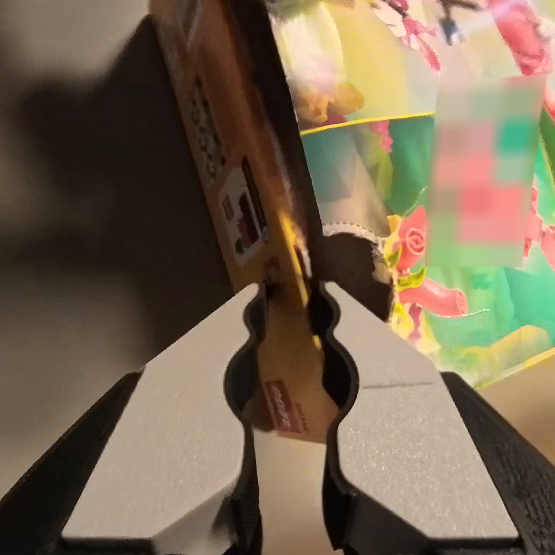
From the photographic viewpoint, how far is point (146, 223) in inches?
7.14

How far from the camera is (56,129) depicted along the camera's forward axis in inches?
6.98

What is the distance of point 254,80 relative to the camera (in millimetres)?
143

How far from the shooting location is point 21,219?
0.163m

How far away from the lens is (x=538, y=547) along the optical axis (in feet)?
0.188

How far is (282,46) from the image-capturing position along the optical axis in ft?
0.451

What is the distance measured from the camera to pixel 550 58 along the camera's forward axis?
0.693 feet

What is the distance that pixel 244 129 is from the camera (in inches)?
5.69

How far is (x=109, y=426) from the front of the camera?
0.081 metres
